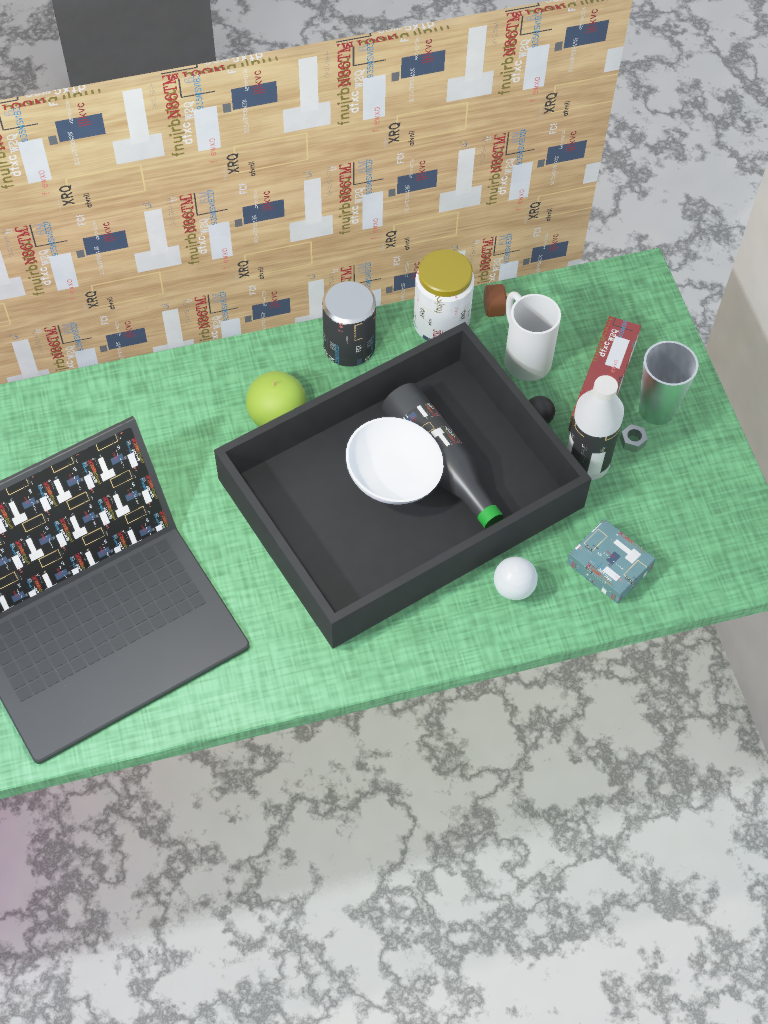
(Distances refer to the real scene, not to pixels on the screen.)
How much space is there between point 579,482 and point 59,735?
0.739 meters

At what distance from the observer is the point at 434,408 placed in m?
2.110

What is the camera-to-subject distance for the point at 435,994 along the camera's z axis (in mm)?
2553

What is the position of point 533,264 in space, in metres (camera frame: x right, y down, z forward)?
(0.264, -0.436, 2.722)

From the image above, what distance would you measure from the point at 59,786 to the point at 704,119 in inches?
81.34

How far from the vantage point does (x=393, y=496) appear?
2.044 metres

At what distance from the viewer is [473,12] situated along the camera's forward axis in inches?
145.33

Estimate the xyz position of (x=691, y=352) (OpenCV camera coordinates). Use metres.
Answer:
(0.415, -0.215, 2.086)

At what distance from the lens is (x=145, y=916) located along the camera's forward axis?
2610mm

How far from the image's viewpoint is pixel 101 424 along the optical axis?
7.052ft

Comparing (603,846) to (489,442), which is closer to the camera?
(489,442)

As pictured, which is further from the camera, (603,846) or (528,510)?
(603,846)

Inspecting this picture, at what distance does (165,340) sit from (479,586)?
869 millimetres

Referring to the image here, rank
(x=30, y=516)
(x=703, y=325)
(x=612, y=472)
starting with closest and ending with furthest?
(x=30, y=516)
(x=612, y=472)
(x=703, y=325)

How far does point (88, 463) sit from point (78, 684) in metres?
0.278

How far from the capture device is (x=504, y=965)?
2.579 meters

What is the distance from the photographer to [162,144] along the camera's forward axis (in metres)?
2.233

